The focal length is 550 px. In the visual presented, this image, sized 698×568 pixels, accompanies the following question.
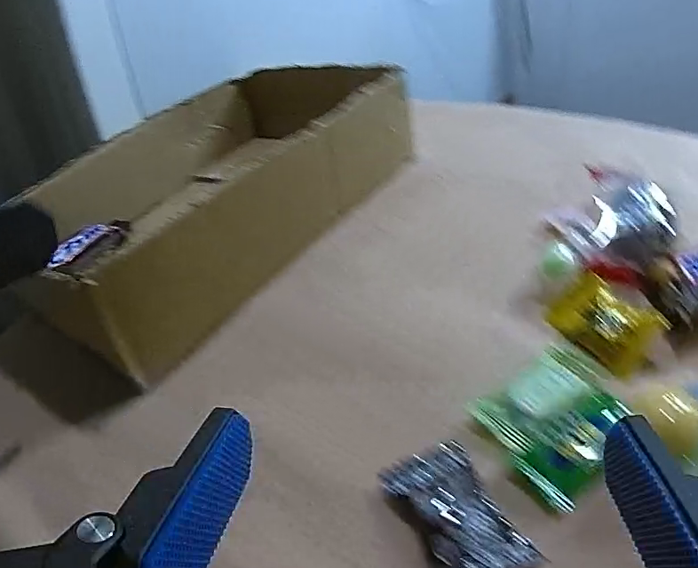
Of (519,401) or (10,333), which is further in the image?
(10,333)

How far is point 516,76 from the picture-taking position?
2.673 feet

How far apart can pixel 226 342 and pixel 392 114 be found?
182 mm

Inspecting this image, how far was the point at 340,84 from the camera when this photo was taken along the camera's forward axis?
387mm

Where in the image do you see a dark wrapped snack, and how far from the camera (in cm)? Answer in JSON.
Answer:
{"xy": [459, 525], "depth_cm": 14.5}

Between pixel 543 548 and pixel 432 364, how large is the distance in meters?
0.089

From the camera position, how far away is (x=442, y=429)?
0.607 feet

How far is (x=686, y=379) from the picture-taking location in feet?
0.571

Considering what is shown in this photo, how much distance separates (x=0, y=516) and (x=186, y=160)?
300 mm

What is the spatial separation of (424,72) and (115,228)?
18.37 inches

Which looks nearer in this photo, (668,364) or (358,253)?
(668,364)

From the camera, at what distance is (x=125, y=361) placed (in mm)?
221

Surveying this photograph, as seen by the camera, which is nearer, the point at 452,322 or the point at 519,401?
the point at 519,401

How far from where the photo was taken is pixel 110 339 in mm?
215

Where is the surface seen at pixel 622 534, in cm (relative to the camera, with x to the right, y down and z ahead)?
(7.8, 7.5, 13.5)

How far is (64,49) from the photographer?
1.072ft

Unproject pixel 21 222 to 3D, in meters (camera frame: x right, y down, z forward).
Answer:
(-0.085, -0.015, 0.123)

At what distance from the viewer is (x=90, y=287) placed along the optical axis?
19.8cm
